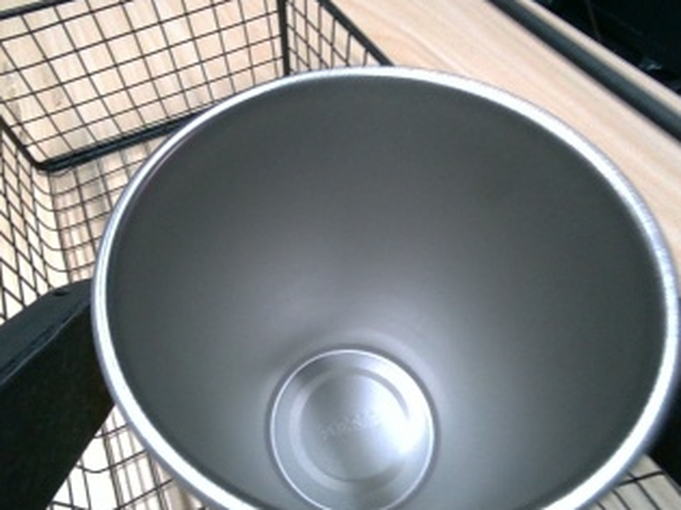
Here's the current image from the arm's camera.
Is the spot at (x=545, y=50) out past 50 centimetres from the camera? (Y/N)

N

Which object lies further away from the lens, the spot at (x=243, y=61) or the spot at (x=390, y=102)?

Of the spot at (x=243, y=61) and the spot at (x=390, y=102), the more distant from the viewpoint is the spot at (x=243, y=61).

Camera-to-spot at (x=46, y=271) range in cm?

The distance between the lens and the spot at (x=46, y=271) is 20.0 centimetres.

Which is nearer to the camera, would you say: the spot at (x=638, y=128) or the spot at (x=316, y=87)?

Of the spot at (x=638, y=128) and the spot at (x=316, y=87), the shallower in depth is the spot at (x=316, y=87).

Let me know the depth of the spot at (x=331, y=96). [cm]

The spot at (x=331, y=96) is at a depth of 8.2 centimetres.

